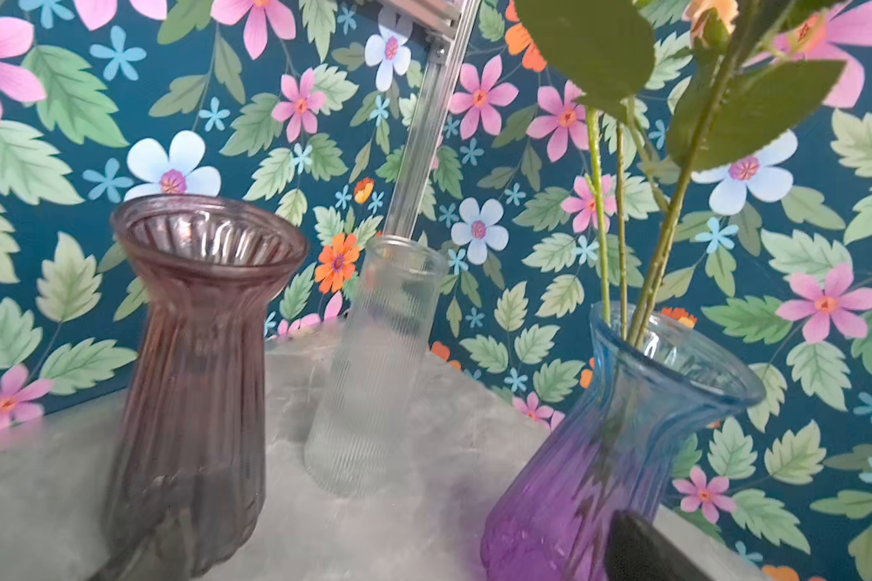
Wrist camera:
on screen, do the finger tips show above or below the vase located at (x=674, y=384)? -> Below
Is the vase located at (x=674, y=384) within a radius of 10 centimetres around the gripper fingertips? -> No
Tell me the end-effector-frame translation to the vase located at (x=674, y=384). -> Right by 14.7 centimetres; down by 6.0 centimetres; forward by 12.3 centimetres
